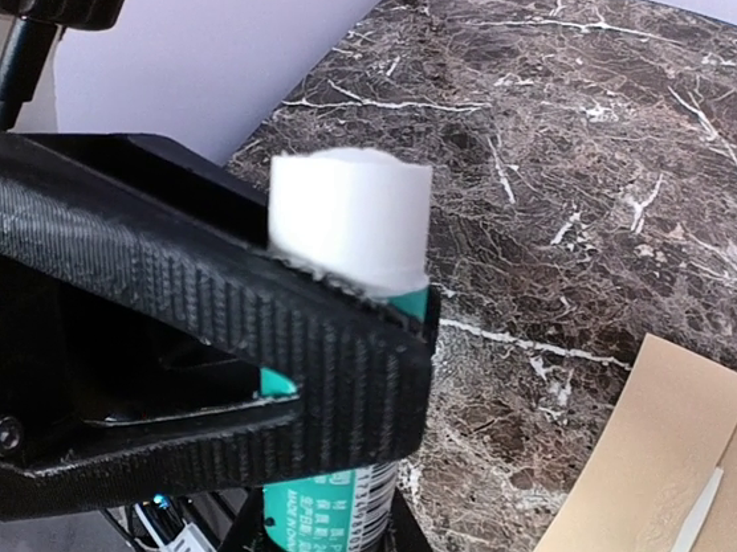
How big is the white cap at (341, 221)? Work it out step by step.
True size ≈ 2.0 cm
Opposite edges: (270, 219), (429, 225)
Apparent size = √((429 − 270)² + (225 − 219)²) = 159 px
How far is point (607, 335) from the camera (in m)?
0.287
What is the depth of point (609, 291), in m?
0.300
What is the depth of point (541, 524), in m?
0.249
